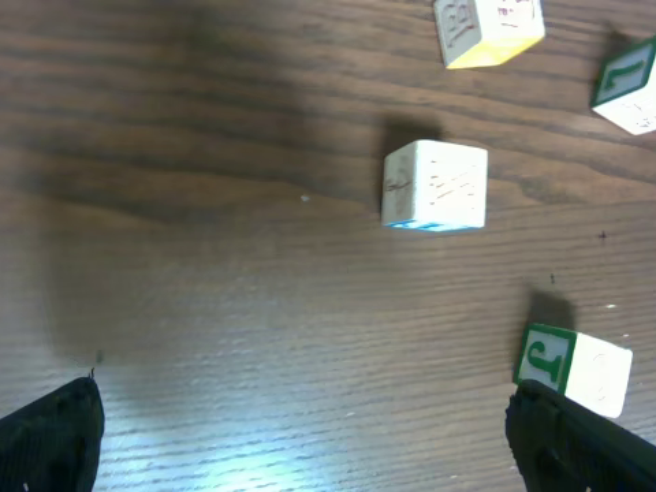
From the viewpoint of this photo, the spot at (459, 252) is 20.2 centimeters away.
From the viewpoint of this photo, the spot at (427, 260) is 19.7 centimeters away.
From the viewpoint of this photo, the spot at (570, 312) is 22.0 centimeters away.
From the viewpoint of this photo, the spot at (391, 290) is 19.1 centimeters away.
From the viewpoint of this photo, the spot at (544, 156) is 21.9 centimeters away.
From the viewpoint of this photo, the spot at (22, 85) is 15.0 centimeters away.
